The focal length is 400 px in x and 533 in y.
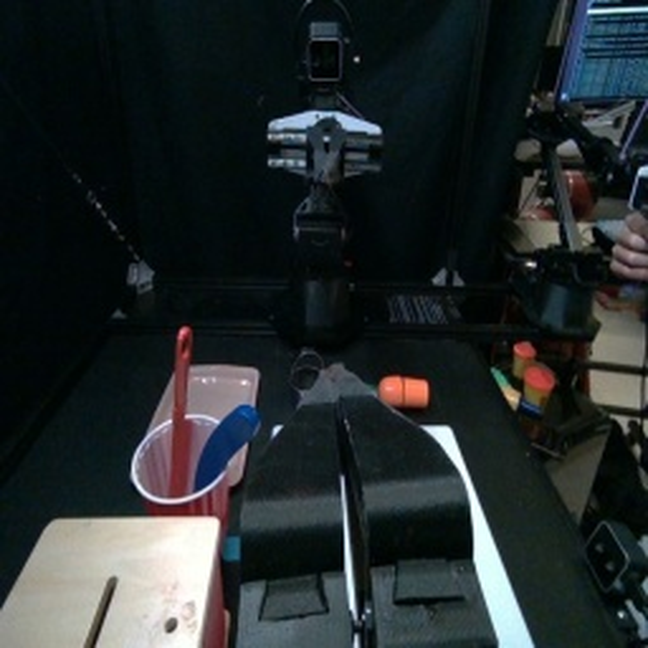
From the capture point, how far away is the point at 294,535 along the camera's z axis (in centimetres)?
7.0

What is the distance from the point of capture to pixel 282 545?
7.0cm

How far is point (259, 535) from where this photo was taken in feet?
0.23

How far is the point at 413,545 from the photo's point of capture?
2.77 inches

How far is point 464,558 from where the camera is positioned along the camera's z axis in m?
0.07

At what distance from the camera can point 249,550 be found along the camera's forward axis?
0.07m

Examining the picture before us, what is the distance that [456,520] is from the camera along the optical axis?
71mm
